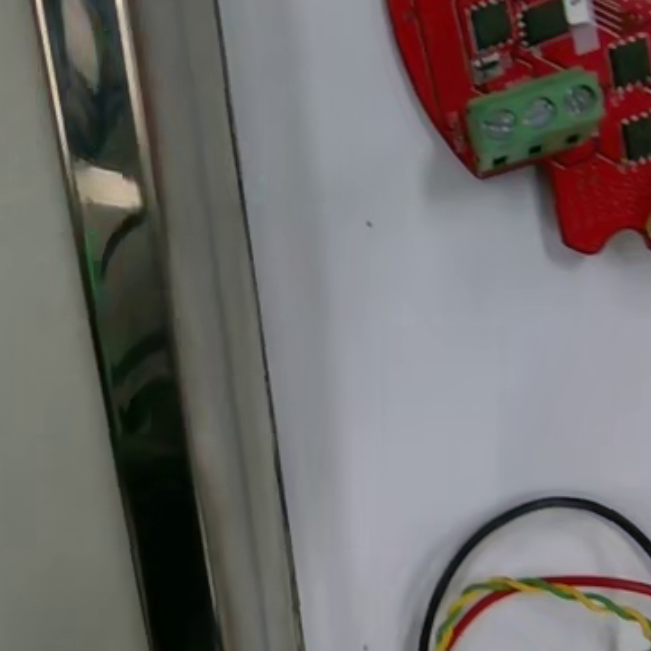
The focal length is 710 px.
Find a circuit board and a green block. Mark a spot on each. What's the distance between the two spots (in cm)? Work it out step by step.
Circuit board: at (497, 4), depth ≈ 10.3 cm
Green block: at (535, 119), depth ≈ 9.6 cm
Difference across the image ≈ 2.0 cm
Depth difference = 10.3 − 9.6 = 0.7 cm
Total distance = √(difference across the image² + depth difference²) = √(2.0² + 0.7²) = 2.1 cm
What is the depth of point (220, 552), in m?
0.10
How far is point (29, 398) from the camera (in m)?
0.13
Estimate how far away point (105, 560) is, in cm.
13.9
